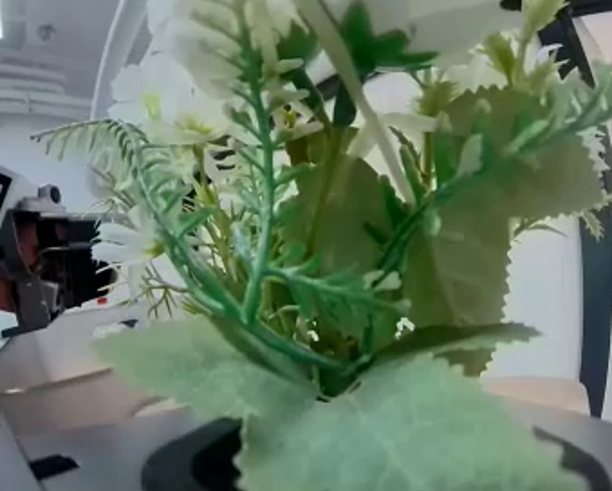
Q: Depth difference? pixel (569,333) vs. pixel (611,217).
A: 10.4 cm
Q: Depth difference? pixel (542,266) vs. pixel (589,273).
A: 13.2 cm
Q: Work out how far pixel (567,262) is from the camera's viewpoint.
A: 50.9 cm
Q: Q: distance between pixel (567,262) and pixel (603,410)?
A: 44.4 cm
Q: How far from the camera would you say pixel (549,27) is?
A: 43.6 cm
Q: need distance pixel (549,27) to pixel (569,333)
A: 86.4 cm
